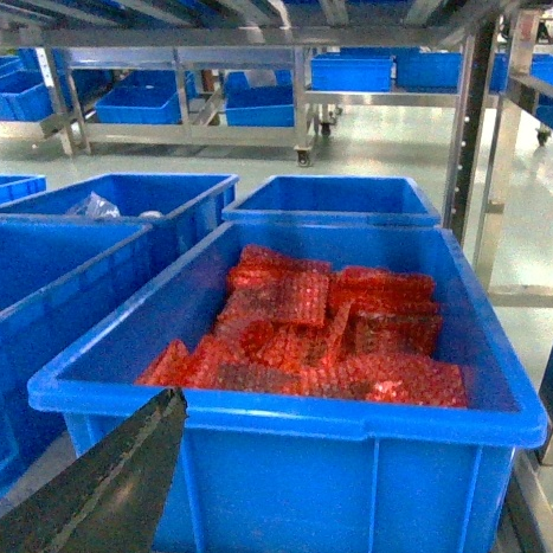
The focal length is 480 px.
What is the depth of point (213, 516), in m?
0.352
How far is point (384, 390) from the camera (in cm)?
44.2
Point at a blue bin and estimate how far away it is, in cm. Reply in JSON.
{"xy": [302, 200], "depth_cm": 119.4}
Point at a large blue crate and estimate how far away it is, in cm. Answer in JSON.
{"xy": [310, 482], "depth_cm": 32.6}
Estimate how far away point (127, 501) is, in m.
0.076
